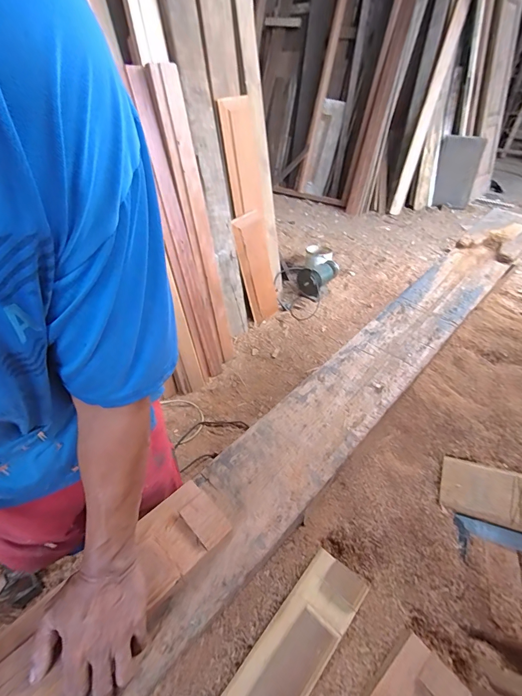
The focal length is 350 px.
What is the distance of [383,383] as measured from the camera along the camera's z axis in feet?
2.58

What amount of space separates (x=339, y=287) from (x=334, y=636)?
6.640 ft

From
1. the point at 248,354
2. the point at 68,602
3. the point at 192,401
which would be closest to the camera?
the point at 68,602

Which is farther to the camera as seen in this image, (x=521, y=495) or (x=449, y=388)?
(x=449, y=388)

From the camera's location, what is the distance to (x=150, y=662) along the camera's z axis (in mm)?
446

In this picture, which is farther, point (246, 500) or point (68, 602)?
point (246, 500)

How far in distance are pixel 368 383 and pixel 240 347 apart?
3.680 ft

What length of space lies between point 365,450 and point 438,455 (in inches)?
5.96

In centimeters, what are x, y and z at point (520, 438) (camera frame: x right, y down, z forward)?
(53.9, 18.9, 73.0)

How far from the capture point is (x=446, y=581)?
0.62 metres

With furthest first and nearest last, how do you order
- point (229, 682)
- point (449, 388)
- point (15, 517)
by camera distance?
point (449, 388) → point (229, 682) → point (15, 517)

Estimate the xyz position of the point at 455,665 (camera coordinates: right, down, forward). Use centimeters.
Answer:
(32.1, 52.6, 58.1)

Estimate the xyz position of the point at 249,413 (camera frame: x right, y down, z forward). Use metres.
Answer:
(-0.049, 0.286, 1.525)

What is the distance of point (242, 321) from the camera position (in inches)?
74.25

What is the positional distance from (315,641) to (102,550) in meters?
0.41

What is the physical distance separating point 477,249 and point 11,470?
4.609 ft

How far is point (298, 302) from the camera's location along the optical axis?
2.19 metres

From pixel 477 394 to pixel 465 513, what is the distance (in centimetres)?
27.4

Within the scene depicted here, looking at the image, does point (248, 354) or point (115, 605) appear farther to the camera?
point (248, 354)

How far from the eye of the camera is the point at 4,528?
552 millimetres

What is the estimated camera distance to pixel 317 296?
2.17 m

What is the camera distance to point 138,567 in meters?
0.46

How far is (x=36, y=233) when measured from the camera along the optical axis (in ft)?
0.61
